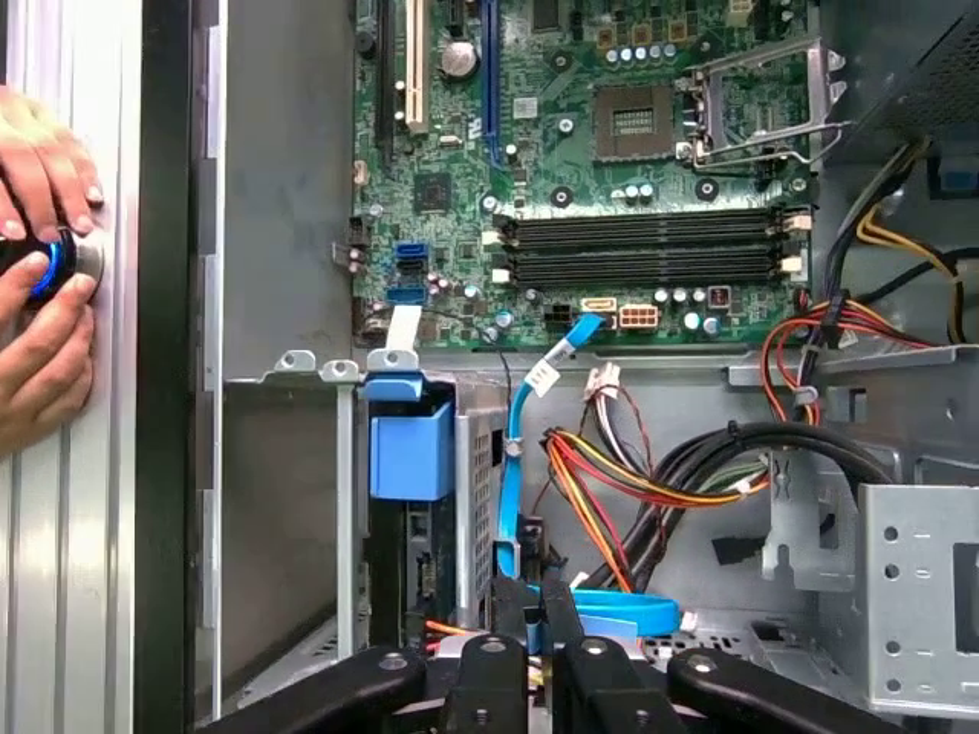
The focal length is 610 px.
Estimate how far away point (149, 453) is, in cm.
19.4
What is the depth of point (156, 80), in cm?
19.6
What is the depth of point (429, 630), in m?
0.189
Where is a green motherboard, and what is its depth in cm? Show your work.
Position in the image: (536, 220)
Edge pixels: (354, 175), (811, 175)
Apparent span = 811 - 354 = 457 px
Real span ~ 24.5 cm
Distance from the camera = focal length * real span / apparent span = 610 * 24.5 / 457 = 32.7 cm
